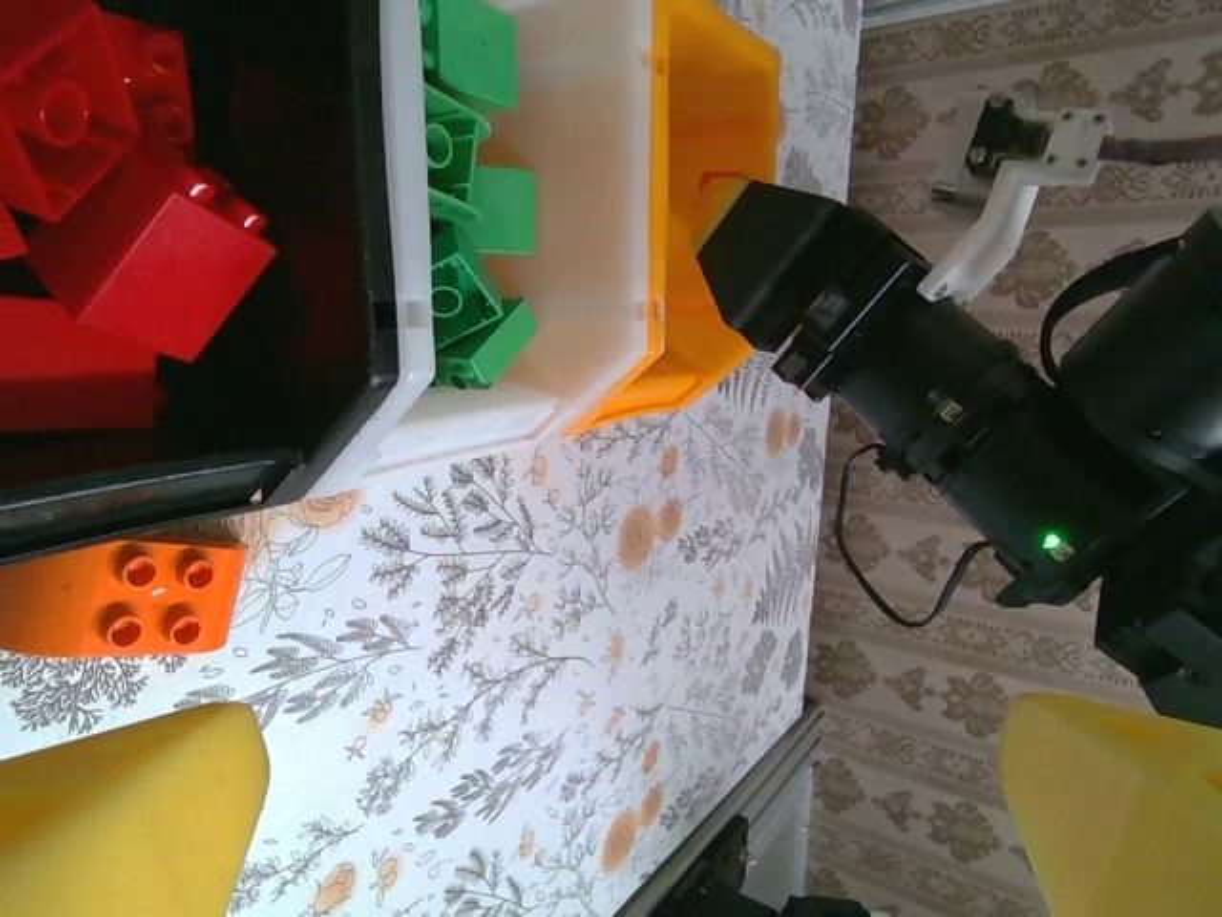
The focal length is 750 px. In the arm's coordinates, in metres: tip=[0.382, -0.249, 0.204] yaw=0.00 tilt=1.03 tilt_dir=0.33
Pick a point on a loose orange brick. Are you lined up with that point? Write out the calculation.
Loose orange brick: at (119, 597)
Spot straight below the gripper: (90, 554)
Gap right in the picture ≈ 0.010 m
Gap up in the picture ≈ -0.017 m
Picture right, in the arm's axes = (cos(yaw), sin(yaw)) = (cos(0.00), sin(0.00)) = (1.000, 0.000)
Picture up, in the arm's axes = (-sin(yaw), cos(yaw)) = (0.000, 1.000)
Move = gap right × picture right + gap up × picture up = 0.010 × (1.000, 0.000) + (-0.017) × (0.000, 1.000) = (0.010, -0.017) m
Target = tip + move = (0.382, -0.249) + (0.010, -0.017) = (0.392, -0.266) m
Distance to move = √(0.010² + (-0.017)²) = 0.01972 m
Lined up (within 0.02 m)? 0.01972 < 0.02, so yes
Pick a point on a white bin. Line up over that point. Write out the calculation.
White bin: at (573, 191)
Spot straight below the gripper: (90, 554)
Gap right in the picture ≈ 0.163 m
Gap up in the picture ≈ 0.102 m
Picture right, in the arm's axes = (cos(yaw), sin(yaw)) = (cos(0.00), sin(0.00)) = (1.000, 0.000)
Picture up, in the arm's axes = (-sin(yaw), cos(yaw)) = (0.000, 1.000)
Move = gap right × picture right + gap up × picture up = 0.163 × (1.000, 0.000) + 0.102 × (0.000, 1.000) = (0.163, 0.102) m
Target = tip + move = (0.382, -0.249) + (0.163, 0.102) = (0.545, -0.147) m
Distance to move = √(0.163² + 0.102²) = 0.192 m
Lined up already (within 0.02 m)? 0.192 ≥ 0.02, so no
